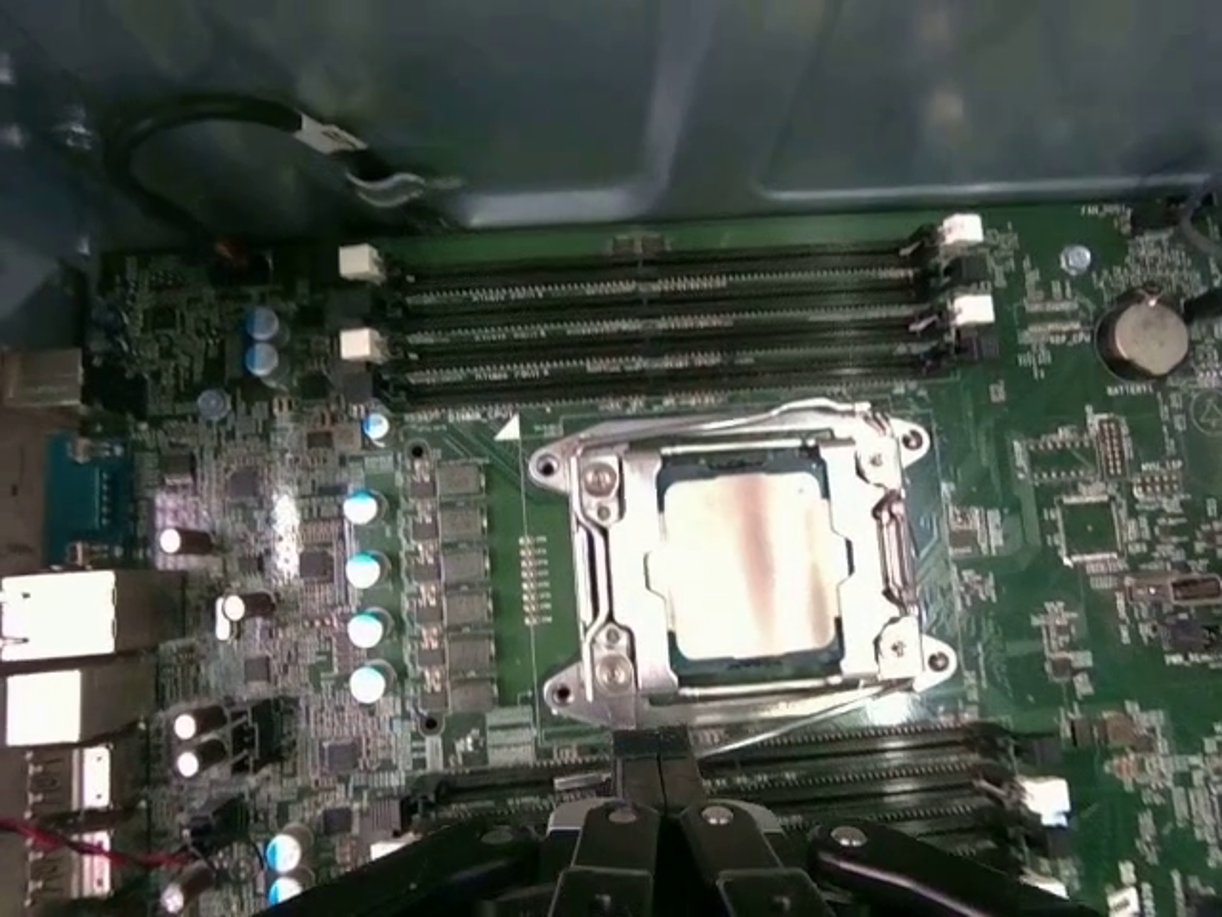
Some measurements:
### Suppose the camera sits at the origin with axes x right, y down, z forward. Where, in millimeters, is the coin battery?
141, -34, 196

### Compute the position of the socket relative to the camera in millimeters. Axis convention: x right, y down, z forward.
20, -10, 189

